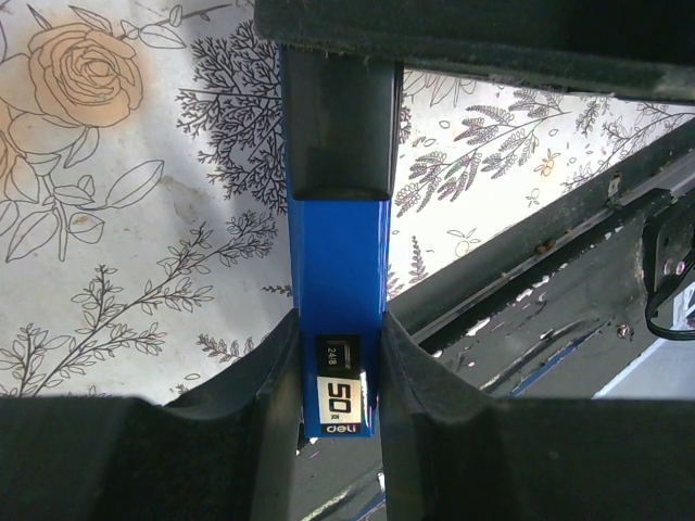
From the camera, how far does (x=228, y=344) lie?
6.13 inches

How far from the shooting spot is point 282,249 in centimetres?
15.6

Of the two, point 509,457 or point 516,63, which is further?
point 516,63

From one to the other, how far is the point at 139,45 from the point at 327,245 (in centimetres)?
8.0

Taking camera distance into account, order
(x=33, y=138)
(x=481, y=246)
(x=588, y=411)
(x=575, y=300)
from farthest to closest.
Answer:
(x=575, y=300)
(x=481, y=246)
(x=33, y=138)
(x=588, y=411)

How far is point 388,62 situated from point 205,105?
6.9 centimetres

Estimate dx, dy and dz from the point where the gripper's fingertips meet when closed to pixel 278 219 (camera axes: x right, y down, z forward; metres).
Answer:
(-0.022, -0.035, 0.003)

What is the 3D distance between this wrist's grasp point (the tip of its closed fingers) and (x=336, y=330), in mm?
35

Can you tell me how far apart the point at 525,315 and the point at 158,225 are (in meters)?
0.195

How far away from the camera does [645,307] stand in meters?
0.294

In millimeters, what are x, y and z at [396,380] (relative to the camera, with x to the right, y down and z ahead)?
(10, 24, 89)

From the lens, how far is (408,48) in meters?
0.078

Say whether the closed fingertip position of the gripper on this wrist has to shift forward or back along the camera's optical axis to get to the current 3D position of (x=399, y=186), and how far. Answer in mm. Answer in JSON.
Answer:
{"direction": "forward", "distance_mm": 24}

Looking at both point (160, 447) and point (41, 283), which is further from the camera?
point (41, 283)

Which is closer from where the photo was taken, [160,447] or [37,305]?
[160,447]

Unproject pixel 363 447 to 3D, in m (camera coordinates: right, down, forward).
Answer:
(0.006, 0.088, 0.205)

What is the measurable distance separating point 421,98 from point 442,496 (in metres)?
0.148

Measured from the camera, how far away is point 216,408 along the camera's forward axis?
69 mm

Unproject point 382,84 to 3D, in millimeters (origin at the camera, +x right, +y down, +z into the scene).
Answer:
(7, -37, 86)

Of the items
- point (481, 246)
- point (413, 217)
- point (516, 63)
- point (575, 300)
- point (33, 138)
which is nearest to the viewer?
point (516, 63)

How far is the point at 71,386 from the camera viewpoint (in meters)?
0.133

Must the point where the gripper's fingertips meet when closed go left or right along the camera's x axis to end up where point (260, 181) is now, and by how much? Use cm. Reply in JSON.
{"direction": "left", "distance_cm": 2.7}

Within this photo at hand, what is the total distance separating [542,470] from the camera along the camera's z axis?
31 millimetres

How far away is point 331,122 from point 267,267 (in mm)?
77

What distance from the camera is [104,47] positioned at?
0.372 ft

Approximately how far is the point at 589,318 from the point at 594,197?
0.253 feet

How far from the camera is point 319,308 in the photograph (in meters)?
0.112
